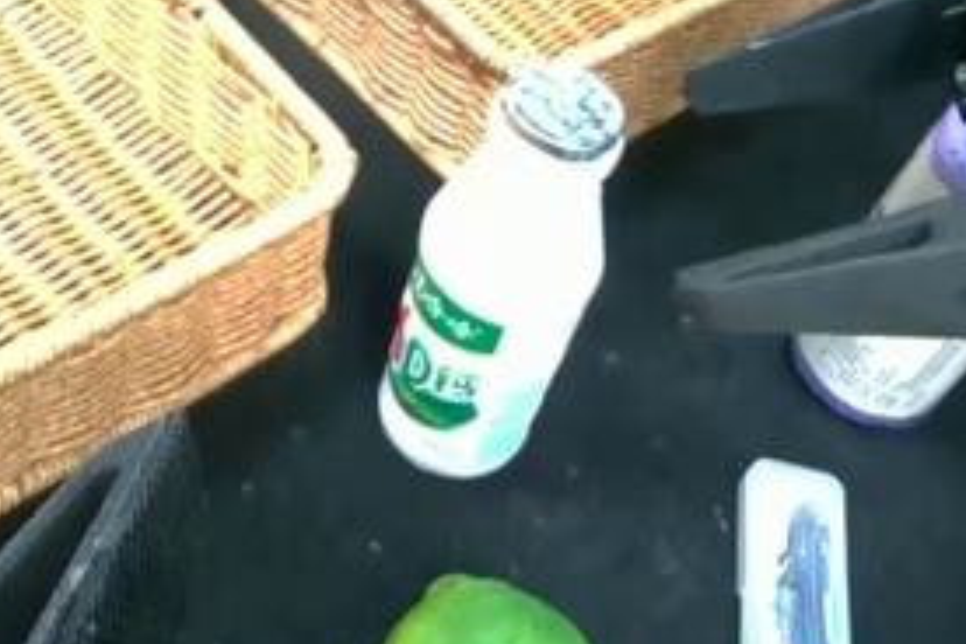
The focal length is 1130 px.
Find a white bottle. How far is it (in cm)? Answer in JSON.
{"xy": [505, 271], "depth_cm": 29.6}
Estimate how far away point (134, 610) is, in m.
0.105
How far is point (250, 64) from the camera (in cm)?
36.1
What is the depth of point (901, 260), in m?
0.229
